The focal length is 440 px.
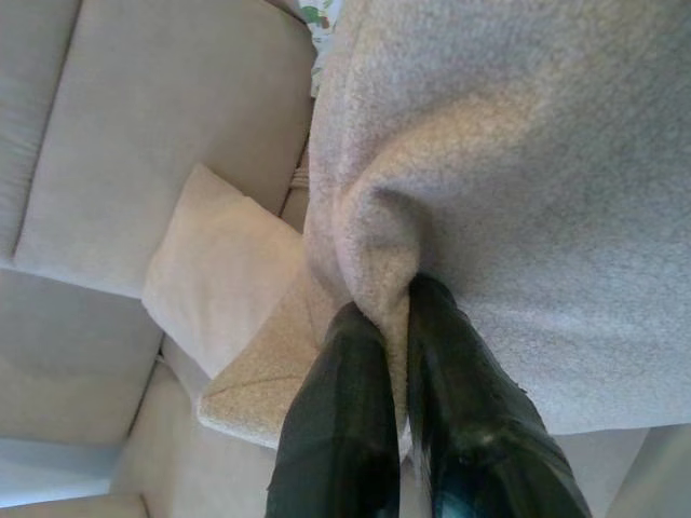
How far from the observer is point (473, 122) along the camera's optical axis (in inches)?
2.63

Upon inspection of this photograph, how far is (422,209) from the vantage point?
76mm

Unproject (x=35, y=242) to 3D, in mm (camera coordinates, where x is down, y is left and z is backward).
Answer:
(-37, 535, -753)

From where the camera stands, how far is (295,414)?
0.066 meters

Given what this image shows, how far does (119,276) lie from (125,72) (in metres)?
0.356

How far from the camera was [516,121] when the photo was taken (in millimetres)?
65

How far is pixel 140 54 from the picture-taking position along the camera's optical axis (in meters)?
0.720

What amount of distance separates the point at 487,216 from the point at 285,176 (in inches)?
31.88

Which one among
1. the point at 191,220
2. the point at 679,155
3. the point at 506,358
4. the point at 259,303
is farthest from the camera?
the point at 191,220

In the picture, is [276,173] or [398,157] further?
[276,173]

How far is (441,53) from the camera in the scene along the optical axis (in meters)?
0.065

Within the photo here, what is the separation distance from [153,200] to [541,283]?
0.799m

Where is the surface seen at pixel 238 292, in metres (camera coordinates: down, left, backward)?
(0.043, 0.154, -0.632)

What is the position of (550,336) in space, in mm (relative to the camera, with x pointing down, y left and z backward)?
(16, -46, -97)

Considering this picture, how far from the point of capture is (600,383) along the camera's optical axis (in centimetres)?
10.6

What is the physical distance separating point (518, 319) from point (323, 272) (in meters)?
0.044

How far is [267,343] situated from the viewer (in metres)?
0.108

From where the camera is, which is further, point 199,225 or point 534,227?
point 199,225

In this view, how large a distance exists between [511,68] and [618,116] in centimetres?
1.6

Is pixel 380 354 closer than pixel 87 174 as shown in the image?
Yes

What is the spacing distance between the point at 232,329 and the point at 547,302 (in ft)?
1.916

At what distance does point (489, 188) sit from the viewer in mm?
72

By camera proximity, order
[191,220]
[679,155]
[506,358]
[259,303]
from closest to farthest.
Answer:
[679,155] → [506,358] → [259,303] → [191,220]
